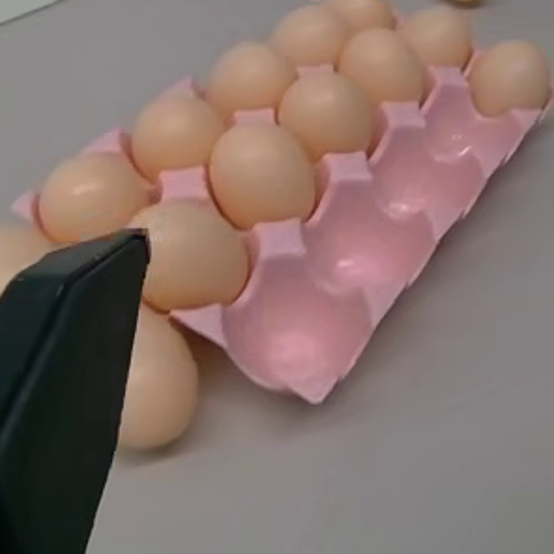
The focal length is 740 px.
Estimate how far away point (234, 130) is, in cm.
27.7
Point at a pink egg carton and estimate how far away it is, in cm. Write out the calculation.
Location: (330, 272)
Opposite edges: (319, 177), (421, 270)
Size in pixels = sqrt((421 - 319)**2 + (270 - 177)**2) = 138 px
True size ~ 5.3 cm
Depth = focal length * true size / size in pixels = 740 * 5.3 / 138 = 28.4 cm
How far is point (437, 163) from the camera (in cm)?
31.0
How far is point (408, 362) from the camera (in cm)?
26.5
